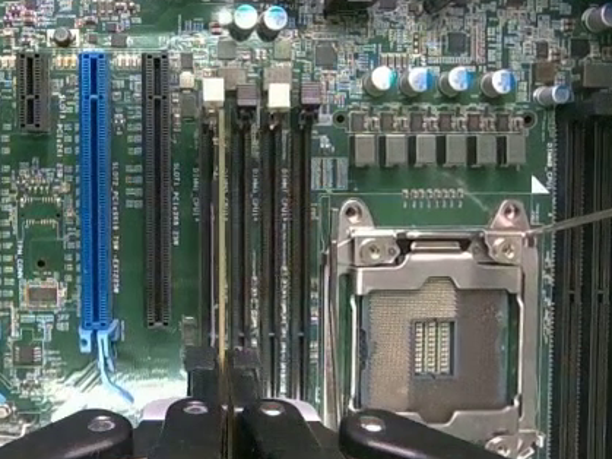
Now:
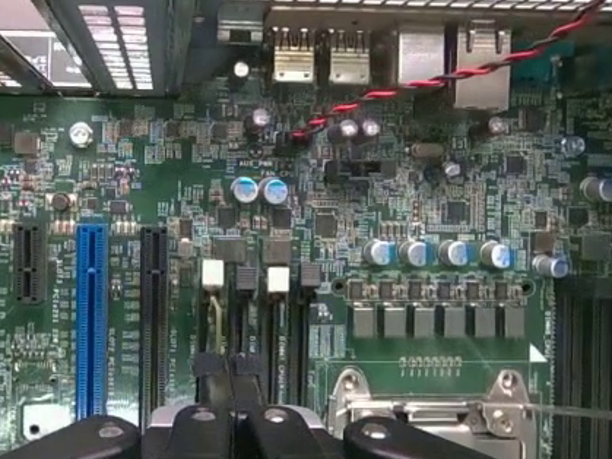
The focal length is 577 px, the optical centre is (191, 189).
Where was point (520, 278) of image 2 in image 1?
[521, 110]
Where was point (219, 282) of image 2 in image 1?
[220, 100]
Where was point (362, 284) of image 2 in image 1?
[364, 116]
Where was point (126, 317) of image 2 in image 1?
[129, 151]
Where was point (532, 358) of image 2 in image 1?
[534, 190]
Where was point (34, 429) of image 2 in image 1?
[40, 263]
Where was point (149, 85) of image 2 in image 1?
out of view
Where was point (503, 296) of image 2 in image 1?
[504, 127]
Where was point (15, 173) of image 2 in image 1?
[16, 9]
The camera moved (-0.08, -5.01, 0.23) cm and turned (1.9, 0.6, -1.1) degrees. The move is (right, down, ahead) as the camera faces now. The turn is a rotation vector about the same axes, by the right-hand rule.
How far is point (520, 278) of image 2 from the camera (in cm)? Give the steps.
In image 1: (521, 110)
Lens distortion: small
With the camera's turn undone = (521, 110) rotated by (-1.9, -0.6, 1.1) degrees = (513, 136)
Disparity in y = 136 - 278 = -142 px
Pixels from centre = 136 - 189 = -53 px
Depth = (focal length · move down - pixels from centre · move ahead) / disparity = (577 · (-5.01) - (-53) · 0.23) / (-142) = (-2890.77 - (-12.19)) / (-142) = -2878.58 / (-142) = 20.3 cm
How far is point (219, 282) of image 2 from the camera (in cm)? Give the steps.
In image 1: (220, 100)
Lens distortion: small
With the camera's turn undone = (220, 100) rotated by (-1.9, -0.6, 1.1) degrees = (215, 120)
Disparity in y = 120 - 282 = -162 px
Pixels from centre = 120 - 189 = -69 px
Depth = (focal length · move down - pixels from centre · move ahead) / disparity = (577 · (-5.01) - (-69) · 0.23) / (-162) = (-2890.77 - (-15.87)) / (-162) = -2874.9 / (-162) = 17.7 cm
